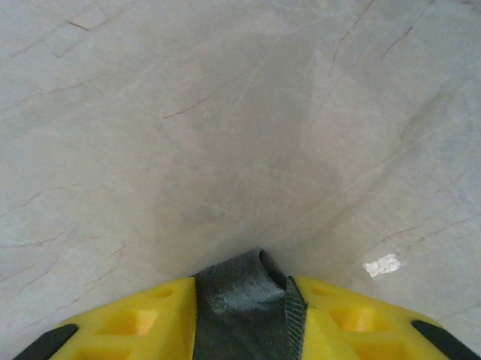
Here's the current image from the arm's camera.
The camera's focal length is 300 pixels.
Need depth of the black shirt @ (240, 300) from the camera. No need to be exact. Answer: Estimated at 9 centimeters.
